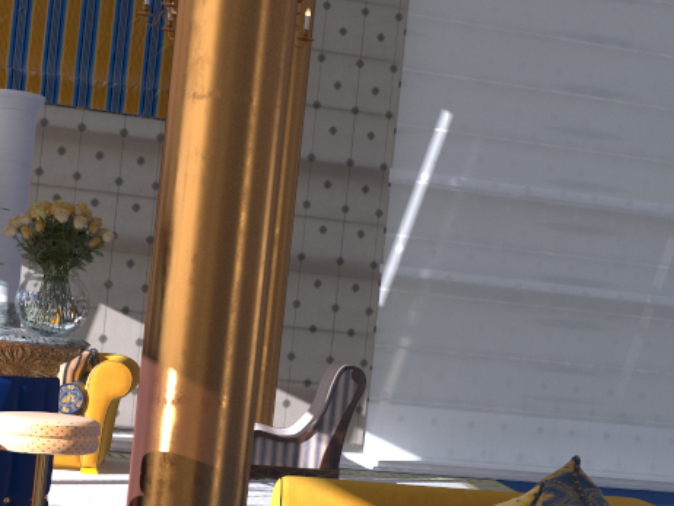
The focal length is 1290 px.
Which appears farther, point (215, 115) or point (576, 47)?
point (576, 47)

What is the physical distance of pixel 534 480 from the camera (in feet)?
37.8

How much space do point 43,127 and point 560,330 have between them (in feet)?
16.1

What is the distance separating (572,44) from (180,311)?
7540 mm

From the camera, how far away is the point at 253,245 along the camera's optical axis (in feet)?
18.0

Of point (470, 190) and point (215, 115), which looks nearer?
point (215, 115)

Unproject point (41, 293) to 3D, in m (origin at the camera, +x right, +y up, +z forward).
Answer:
(-1.16, -0.17, 5.34)

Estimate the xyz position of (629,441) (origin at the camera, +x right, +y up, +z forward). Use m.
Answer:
(2.76, -1.78, 11.96)

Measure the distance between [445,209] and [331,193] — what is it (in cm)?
104

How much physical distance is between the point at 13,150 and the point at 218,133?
1486mm

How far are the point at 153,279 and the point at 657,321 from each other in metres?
7.54

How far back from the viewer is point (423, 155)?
11.8 meters

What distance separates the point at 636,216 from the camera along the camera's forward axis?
1207 centimetres

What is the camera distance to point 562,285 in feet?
39.2

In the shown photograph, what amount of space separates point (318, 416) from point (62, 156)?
445cm

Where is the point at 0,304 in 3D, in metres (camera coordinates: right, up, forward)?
(-1.59, -0.25, 6.46)

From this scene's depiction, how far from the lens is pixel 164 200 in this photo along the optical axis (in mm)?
5545

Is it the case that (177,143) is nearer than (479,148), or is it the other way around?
(177,143)

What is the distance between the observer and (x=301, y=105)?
1018 centimetres

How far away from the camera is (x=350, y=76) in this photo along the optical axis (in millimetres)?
11963

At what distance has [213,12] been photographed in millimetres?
5493
